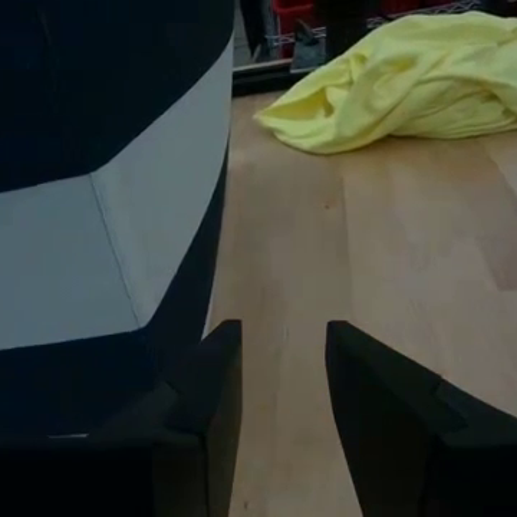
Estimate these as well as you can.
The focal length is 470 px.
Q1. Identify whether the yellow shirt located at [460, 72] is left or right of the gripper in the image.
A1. right

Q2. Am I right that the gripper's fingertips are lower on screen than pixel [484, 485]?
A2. no

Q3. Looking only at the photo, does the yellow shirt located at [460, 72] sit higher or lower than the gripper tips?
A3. higher

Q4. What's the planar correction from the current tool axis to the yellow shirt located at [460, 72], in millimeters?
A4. 186 to the right, 76 up

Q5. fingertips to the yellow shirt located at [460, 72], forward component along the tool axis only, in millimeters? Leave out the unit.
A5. 369

